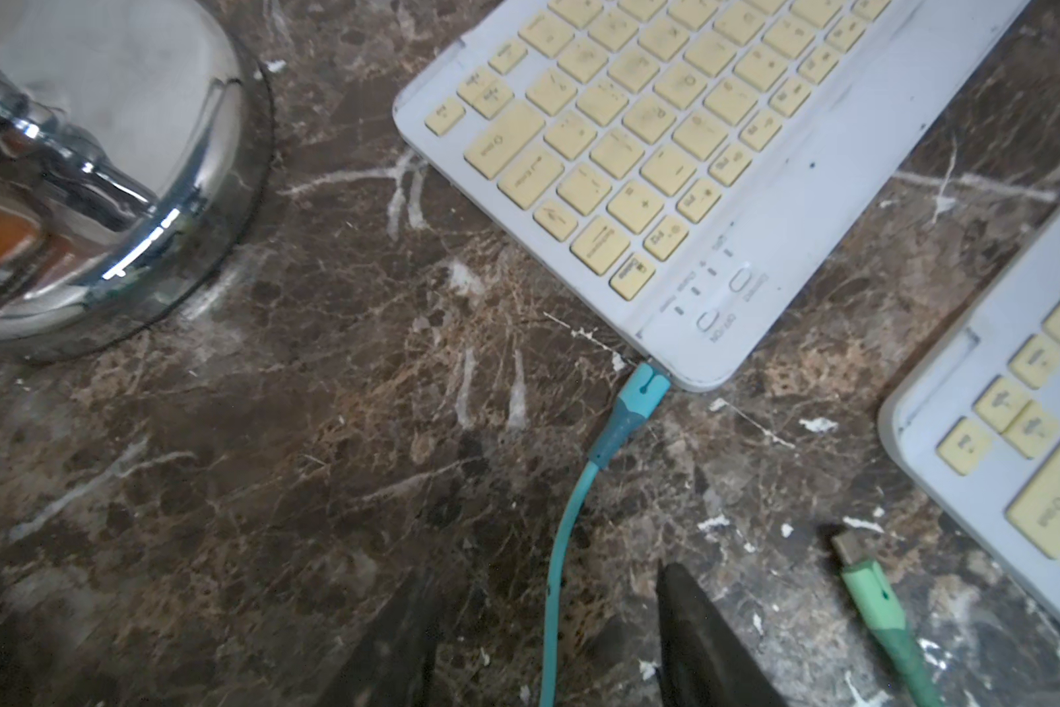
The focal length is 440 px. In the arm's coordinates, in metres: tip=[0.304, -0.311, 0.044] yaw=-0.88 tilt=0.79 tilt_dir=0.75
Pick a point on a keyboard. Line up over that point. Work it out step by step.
Keyboard: pixel (685, 103)
Spot straight below the gripper: (552, 568)
Offset right in the image ≈ 0.048 m
Offset up in the image ≈ 0.140 m
Image right, in the arm's axes = (cos(yaw), sin(yaw)) = (cos(-0.88), sin(-0.88)) = (0.637, -0.771)
Image up, in the arm's axes = (-sin(yaw), cos(yaw)) = (0.771, 0.637)
Move = offset right × image right + offset up × image up = 0.048 × (0.637, -0.771) + 0.140 × (0.771, 0.637) = (0.139, 0.052) m
Goal = tip + move = (0.304, -0.311) + (0.139, 0.052) = (0.443, -0.259) m
Length of the move = √(0.139² + 0.052²) = 0.148 m
Lined up already (within 0.02 m)? 0.148 ≥ 0.02, so no
